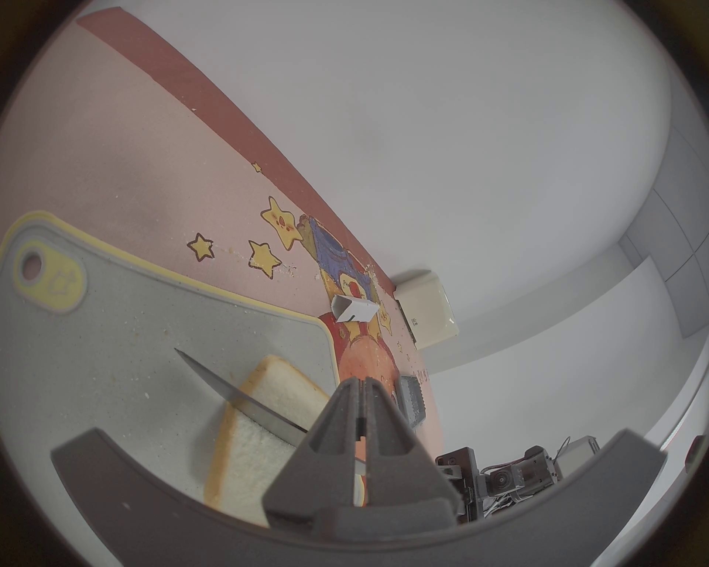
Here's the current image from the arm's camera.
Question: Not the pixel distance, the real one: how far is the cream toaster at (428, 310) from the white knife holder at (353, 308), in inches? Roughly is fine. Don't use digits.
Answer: eighteen inches

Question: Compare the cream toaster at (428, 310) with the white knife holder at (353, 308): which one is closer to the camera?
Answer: the white knife holder

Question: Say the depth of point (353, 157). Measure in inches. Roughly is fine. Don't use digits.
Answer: twelve inches

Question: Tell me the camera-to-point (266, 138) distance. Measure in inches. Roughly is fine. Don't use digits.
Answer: ten inches

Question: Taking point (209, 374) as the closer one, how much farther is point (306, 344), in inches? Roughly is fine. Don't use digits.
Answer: four inches

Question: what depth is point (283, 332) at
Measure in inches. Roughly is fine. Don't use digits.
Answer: six inches

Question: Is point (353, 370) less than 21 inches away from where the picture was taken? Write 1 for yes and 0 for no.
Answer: 1

